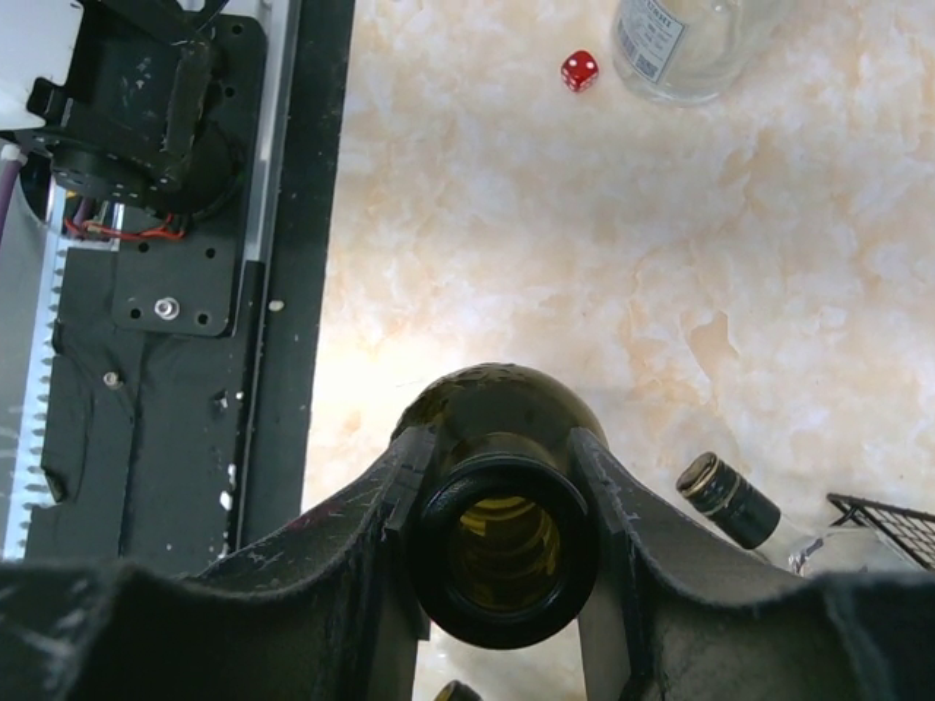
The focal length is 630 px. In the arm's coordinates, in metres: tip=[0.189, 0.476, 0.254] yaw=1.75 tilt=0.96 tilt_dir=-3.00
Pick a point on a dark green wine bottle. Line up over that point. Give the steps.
Dark green wine bottle: pixel (503, 554)
Spot straight below the gripper: (502, 441)
Offset right in the picture ≈ -0.001 m
Offset up in the picture ≈ -0.017 m
Picture right, in the arm's axes = (cos(yaw), sin(yaw)) = (cos(1.75), sin(1.75)) = (-0.178, 0.984)
Picture up, in the arm's axes = (-sin(yaw), cos(yaw)) = (-0.984, -0.178)
Move = offset right · picture right + offset up · picture up = -0.001 · (-0.178, 0.984) + (-0.017) · (-0.984, -0.178) = (0.017, 0.002) m
New position = tip + move = (0.189, 0.476) + (0.017, 0.002) = (0.206, 0.478) m
Length of the move = √(0.017² + 0.002²) = 0.017 m
Already lined up (within 0.02 m)? 0.017 < 0.02, so yes
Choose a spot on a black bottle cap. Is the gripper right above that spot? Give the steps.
Black bottle cap: pixel (713, 488)
Spot straight below the gripper: (502, 441)
Offset right in the picture ≈ 0.116 m
Offset up in the picture ≈ -0.031 m
Picture right, in the arm's axes = (cos(yaw), sin(yaw)) = (cos(1.75), sin(1.75)) = (-0.178, 0.984)
Picture up, in the arm's axes = (-sin(yaw), cos(yaw)) = (-0.984, -0.178)
Move = offset right · picture right + offset up · picture up = 0.116 · (-0.178, 0.984) + (-0.031) · (-0.984, -0.178) = (0.010, 0.120) m
New position = tip + move = (0.189, 0.476) + (0.010, 0.120) = (0.199, 0.596) m
Length of the move = √(0.010² + 0.120²) = 0.120 m
Lined up (within 0.02 m)? 0.120 ≥ 0.02, so no
